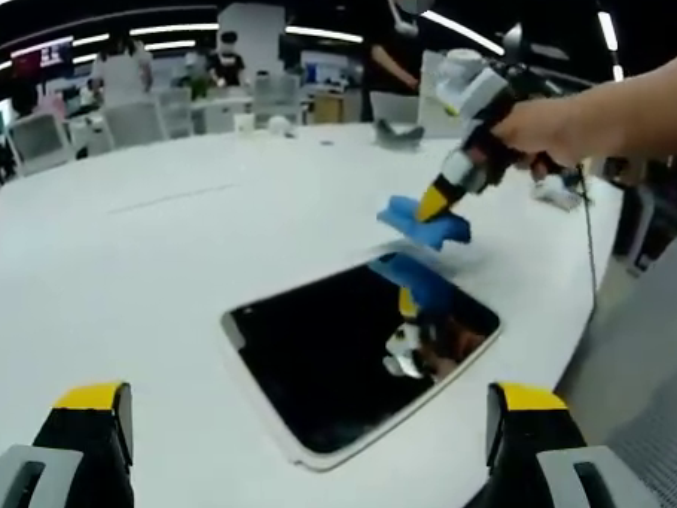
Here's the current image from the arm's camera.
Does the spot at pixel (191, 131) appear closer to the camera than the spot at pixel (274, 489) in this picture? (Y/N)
N.

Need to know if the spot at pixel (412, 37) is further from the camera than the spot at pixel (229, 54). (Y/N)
N.

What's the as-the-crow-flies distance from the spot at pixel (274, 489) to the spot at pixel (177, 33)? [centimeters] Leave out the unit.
609

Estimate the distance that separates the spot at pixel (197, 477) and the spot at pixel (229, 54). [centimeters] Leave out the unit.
513

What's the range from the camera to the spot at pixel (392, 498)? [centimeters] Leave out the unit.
15

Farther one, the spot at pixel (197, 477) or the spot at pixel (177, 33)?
spot at pixel (177, 33)

